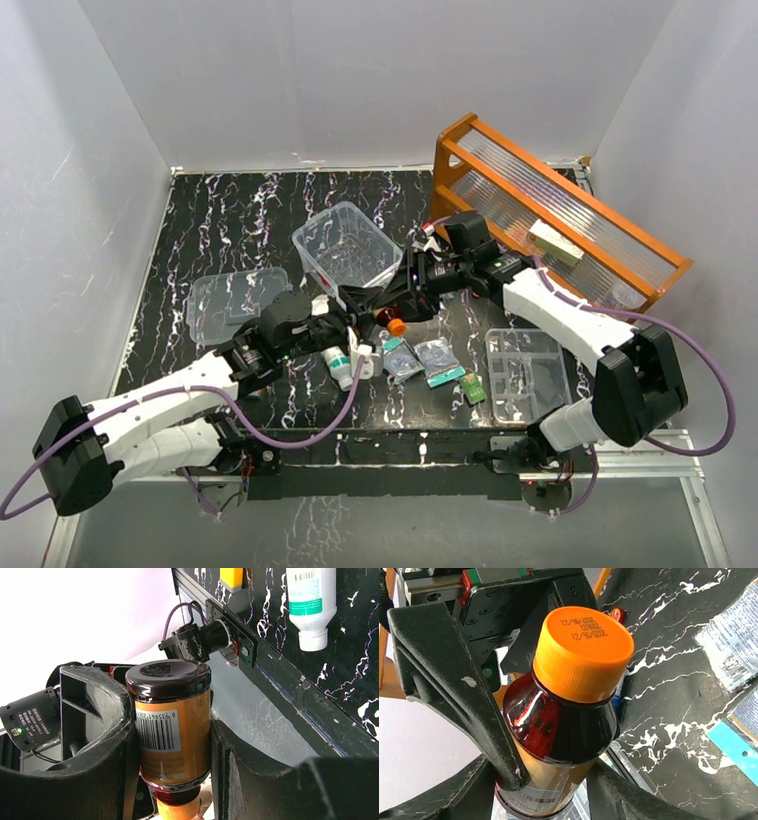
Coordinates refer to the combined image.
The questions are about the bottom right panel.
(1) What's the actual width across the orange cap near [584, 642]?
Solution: 0.03 metres.
